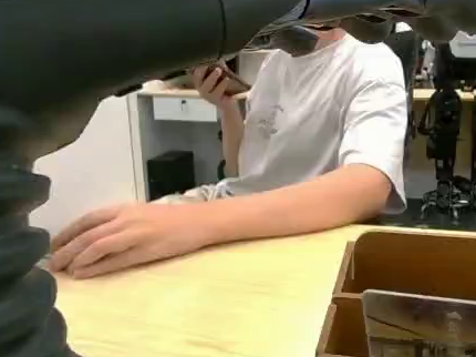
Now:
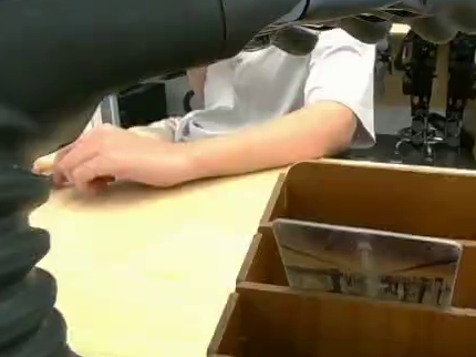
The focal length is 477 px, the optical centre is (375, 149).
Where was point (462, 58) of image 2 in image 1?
out of view
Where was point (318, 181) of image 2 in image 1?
[388, 249]
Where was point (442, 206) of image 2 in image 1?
out of view
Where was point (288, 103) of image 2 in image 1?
[321, 167]
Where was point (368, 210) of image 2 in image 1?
[435, 278]
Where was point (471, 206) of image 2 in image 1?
out of view
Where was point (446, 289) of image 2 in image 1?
out of view
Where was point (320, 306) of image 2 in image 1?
out of view
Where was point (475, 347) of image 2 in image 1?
out of view
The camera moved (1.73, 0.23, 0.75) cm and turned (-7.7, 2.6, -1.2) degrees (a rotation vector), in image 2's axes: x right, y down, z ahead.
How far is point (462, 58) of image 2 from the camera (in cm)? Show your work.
Same point in image 1: out of view, so can't triangulate
Estimated depth ≈ 202.4 cm
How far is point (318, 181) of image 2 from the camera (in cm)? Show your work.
Same point in image 1: (388, 249)
Lens distortion: small
Corrected for the turn = (388, 249) rotated by (7.7, -2.6, 1.2) degrees = (365, 184)
Parallax in x = 365 - 318 = 47 px
Pixels from centre = 365 - 375 = -10 px
Depth = (focal length · move right - pixels from centre · move ahead) / parallax = (477 · 1.73 - (-10) · 0.75) / 47 = (825.21 - (-7.5)) / 47 = 832.71 / 47 = 17.7 cm
